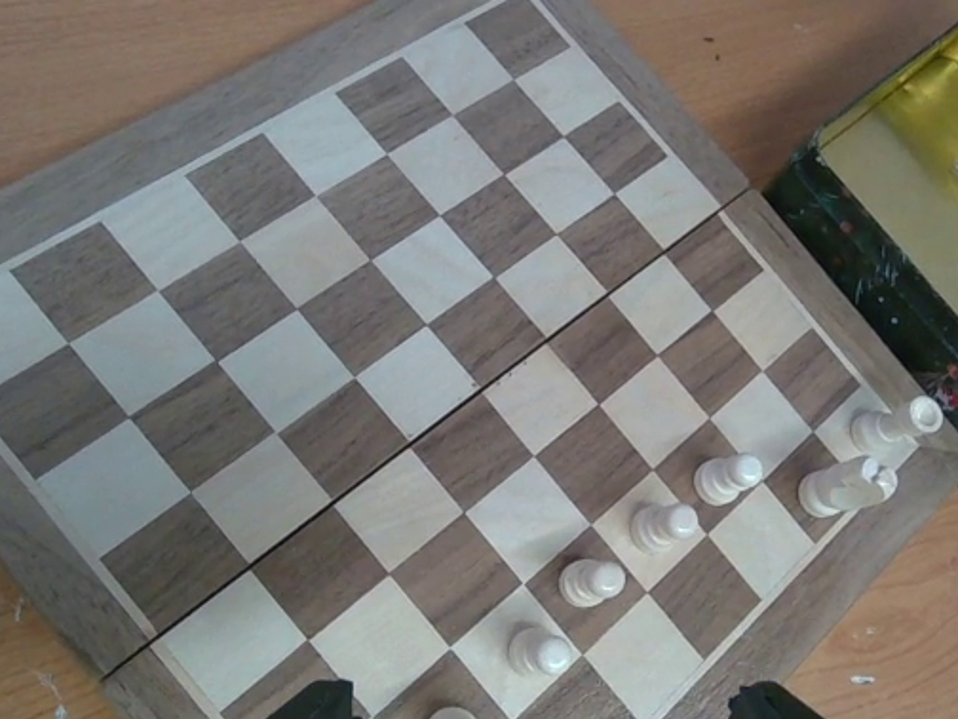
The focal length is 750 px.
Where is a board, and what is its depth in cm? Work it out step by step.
Position in the image: (314, 345)
Edge pixels: (107, 688), (736, 171)
Apparent size = sqrt((736 - 107)^2 + (688 - 171)^2) = 814 px
Physical size ≈ 28.3 cm
Distance = focal length * physical size / apparent size = 750 * 28.3 / 814 = 26.1 cm
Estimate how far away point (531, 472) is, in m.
0.249
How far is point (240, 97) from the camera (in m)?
0.257
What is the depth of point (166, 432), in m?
0.225
